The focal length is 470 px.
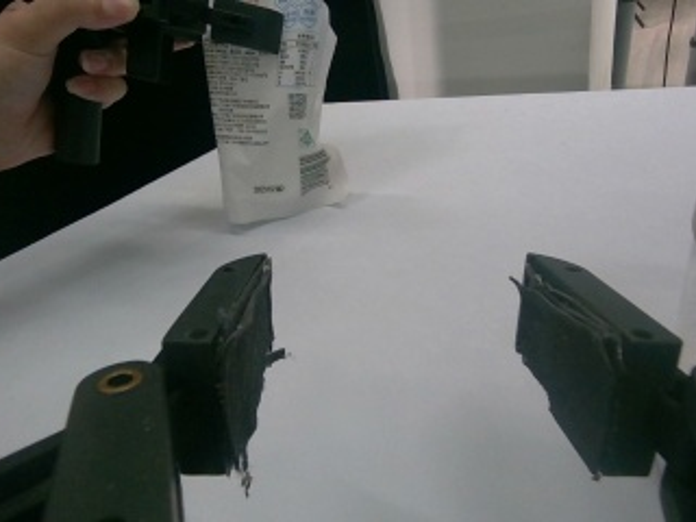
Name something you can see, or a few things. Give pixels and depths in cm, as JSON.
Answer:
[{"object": "pouch", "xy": [277, 142], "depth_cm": 30.7}]

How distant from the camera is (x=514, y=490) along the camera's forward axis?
142mm

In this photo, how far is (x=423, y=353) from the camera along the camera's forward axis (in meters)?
0.197

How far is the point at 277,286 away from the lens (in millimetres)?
263

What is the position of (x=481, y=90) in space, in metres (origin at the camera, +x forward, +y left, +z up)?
(1.664, -0.475, 0.605)

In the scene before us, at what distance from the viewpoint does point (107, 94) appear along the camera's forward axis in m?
0.284

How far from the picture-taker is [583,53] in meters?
1.453

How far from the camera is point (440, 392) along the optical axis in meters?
0.179

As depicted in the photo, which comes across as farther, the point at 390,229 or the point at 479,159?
the point at 479,159

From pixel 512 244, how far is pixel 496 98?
0.270 m

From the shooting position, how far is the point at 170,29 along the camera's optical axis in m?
0.268

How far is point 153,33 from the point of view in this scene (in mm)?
270

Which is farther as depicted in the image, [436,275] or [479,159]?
[479,159]

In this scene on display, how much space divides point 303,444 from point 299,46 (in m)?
0.228

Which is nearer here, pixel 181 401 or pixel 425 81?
pixel 181 401

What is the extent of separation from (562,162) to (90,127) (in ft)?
1.000

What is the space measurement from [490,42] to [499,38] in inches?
1.27

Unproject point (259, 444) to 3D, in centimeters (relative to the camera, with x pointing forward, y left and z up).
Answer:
(17.5, 3.2, -6.8)
